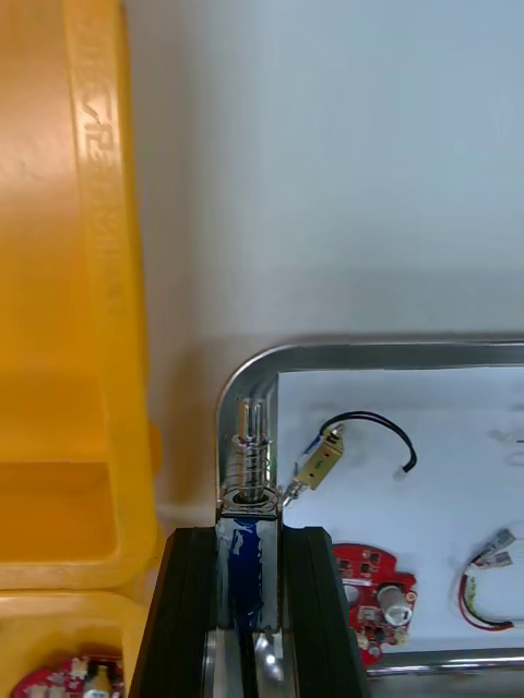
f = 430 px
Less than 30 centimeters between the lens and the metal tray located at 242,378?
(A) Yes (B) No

(A) Yes

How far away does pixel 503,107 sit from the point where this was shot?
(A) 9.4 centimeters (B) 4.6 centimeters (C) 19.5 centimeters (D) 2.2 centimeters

(C) 19.5 centimeters

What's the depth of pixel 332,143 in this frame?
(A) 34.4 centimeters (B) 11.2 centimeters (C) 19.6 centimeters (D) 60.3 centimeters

(C) 19.6 centimeters

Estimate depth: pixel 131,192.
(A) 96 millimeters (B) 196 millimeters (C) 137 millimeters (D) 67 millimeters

(C) 137 millimeters

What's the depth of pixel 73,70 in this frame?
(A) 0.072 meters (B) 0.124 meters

(B) 0.124 meters

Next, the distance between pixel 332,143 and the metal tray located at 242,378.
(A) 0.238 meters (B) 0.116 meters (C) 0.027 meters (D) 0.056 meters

(B) 0.116 meters

